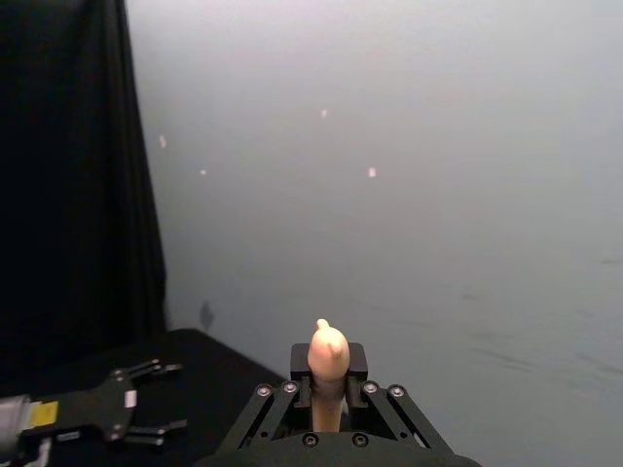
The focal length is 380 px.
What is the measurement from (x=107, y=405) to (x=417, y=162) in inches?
16.61

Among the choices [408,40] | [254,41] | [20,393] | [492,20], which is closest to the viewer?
[492,20]

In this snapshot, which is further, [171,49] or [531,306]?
[171,49]

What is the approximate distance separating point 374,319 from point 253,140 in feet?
1.17

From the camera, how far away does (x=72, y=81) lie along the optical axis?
901 millimetres

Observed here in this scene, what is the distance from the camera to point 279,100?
593 mm

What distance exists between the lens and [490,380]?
41.4 centimetres

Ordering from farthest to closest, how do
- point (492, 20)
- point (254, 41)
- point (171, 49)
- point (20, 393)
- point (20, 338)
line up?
1. point (20, 338)
2. point (171, 49)
3. point (20, 393)
4. point (254, 41)
5. point (492, 20)

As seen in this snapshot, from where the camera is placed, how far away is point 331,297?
572mm

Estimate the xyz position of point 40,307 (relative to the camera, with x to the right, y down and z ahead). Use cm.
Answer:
(-63.4, 17.5, 89.5)

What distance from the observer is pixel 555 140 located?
340 mm

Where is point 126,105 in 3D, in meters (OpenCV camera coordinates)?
(-0.455, -0.319, 0.945)

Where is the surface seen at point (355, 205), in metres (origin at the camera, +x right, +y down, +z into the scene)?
(0.062, -0.038, 0.515)

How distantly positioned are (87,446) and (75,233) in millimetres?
572

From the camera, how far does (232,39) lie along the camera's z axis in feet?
2.15

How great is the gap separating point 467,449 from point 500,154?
1.111 ft

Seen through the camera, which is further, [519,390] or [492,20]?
[519,390]

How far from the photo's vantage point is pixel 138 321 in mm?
992

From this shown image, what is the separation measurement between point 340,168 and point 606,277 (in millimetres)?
317

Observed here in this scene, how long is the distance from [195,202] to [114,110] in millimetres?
350

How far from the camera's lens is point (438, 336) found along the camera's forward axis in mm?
452

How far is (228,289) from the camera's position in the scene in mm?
784

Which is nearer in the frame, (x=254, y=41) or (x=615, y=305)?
(x=615, y=305)
